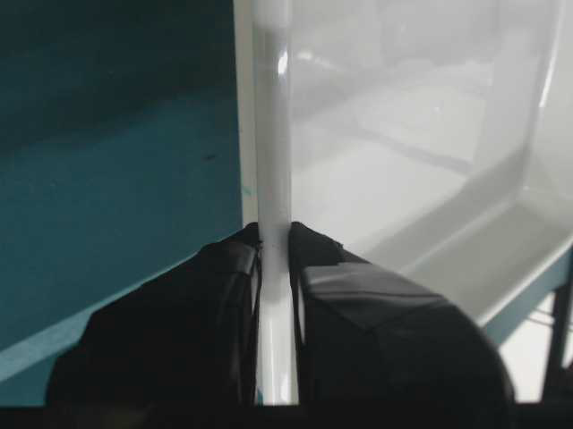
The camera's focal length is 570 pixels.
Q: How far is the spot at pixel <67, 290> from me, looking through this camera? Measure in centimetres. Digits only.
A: 20
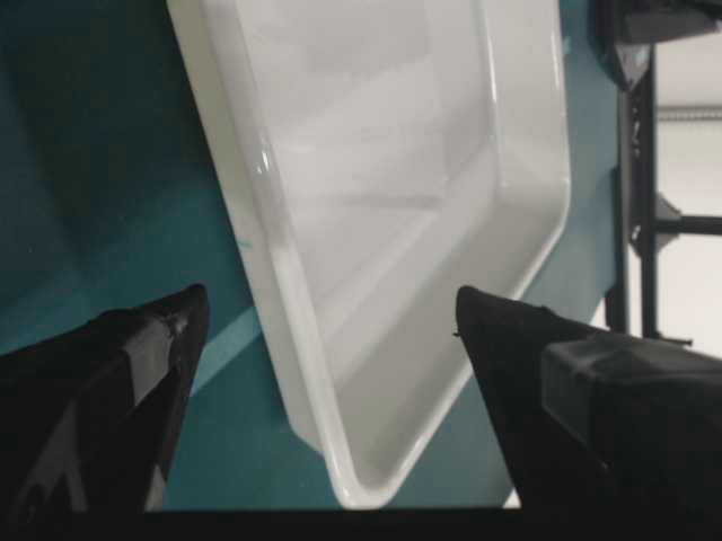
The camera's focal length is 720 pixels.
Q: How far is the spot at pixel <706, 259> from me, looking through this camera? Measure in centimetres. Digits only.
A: 126
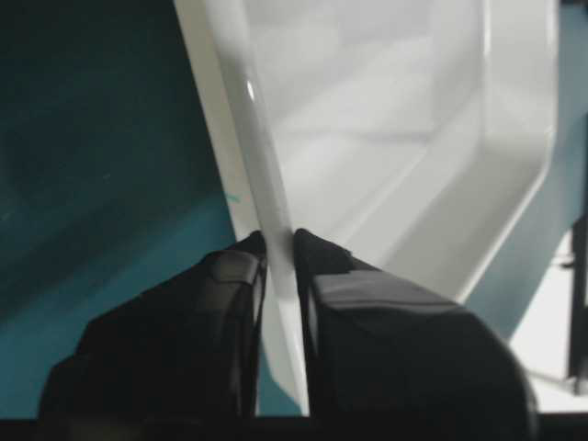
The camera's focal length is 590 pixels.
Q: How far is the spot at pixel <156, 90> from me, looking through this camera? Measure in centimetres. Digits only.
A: 17
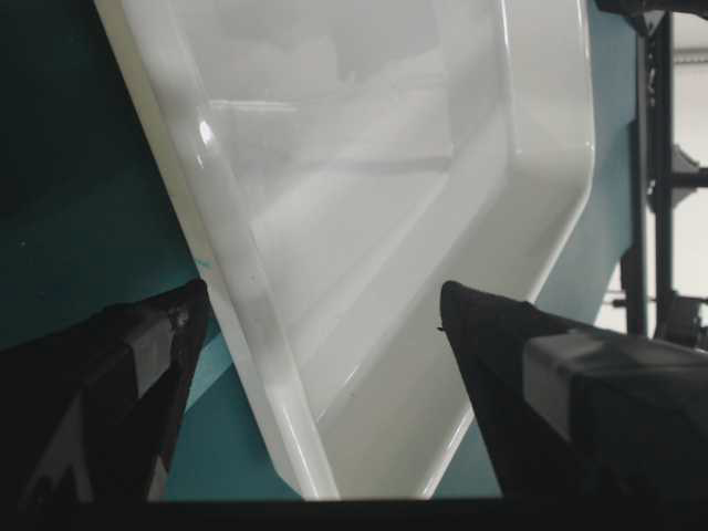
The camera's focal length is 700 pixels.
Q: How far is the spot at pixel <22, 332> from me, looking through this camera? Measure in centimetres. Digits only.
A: 15
